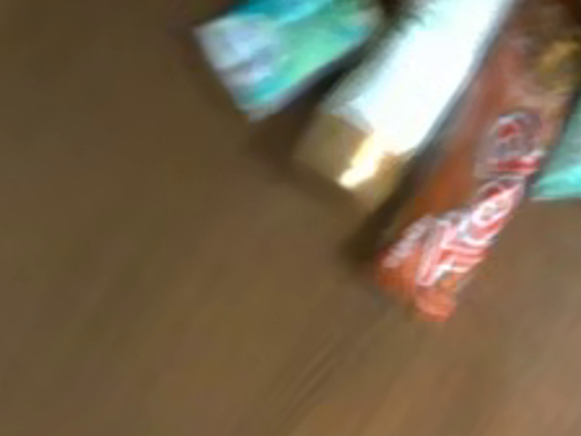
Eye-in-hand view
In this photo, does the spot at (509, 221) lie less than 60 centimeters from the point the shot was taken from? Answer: yes
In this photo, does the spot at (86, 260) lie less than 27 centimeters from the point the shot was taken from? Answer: no
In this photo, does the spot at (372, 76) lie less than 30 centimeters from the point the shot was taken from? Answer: no
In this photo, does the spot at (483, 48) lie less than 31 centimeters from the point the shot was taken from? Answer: no
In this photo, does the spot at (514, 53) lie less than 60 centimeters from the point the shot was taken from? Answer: yes
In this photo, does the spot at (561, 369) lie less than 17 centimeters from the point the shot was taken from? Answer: no
